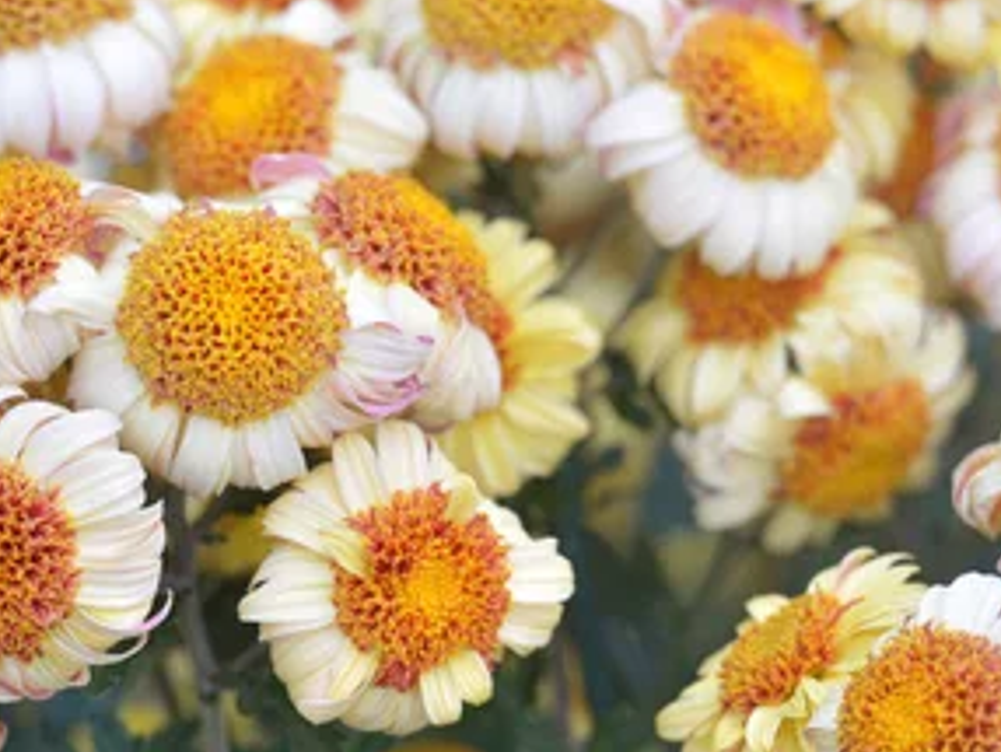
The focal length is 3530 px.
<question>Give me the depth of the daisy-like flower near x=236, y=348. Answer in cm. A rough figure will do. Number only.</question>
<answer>45</answer>
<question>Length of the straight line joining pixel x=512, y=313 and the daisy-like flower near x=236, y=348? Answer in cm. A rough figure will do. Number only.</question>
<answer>7</answer>
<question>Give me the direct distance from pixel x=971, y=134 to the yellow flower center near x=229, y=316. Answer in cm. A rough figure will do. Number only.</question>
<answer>15</answer>
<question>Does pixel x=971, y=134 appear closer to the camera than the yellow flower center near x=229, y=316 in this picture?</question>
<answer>no</answer>
